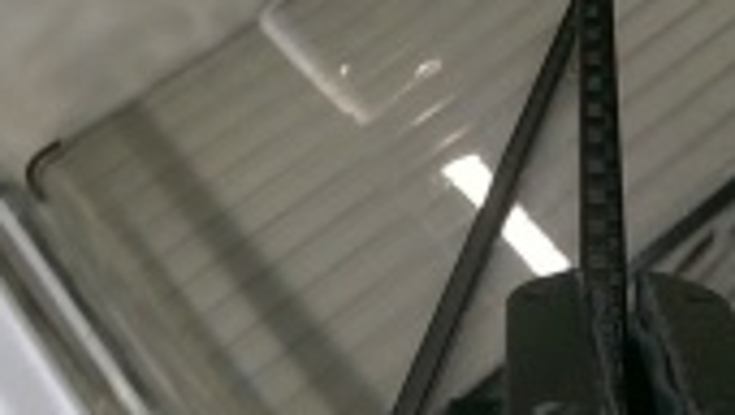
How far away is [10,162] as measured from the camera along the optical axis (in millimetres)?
252

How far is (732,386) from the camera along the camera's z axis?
0.074 meters

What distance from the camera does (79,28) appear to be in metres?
0.244

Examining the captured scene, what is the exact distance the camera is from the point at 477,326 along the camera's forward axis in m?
0.213

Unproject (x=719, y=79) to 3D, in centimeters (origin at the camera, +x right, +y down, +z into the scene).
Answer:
(9.1, -3.3, 23.5)

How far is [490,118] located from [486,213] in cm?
2.8

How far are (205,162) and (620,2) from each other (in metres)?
0.118

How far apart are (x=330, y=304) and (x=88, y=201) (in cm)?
7.2

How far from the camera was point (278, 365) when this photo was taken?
218mm

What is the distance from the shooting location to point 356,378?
213 millimetres

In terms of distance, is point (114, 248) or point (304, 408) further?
point (114, 248)

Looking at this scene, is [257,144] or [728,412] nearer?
[728,412]

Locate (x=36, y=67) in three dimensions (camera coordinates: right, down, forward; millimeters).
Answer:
(-78, -33, 243)

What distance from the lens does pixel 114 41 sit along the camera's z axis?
25.2 cm

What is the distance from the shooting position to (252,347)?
0.222 meters

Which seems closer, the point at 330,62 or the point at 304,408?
the point at 304,408

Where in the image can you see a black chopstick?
(594, 84)

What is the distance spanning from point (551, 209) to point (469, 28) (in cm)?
6.0
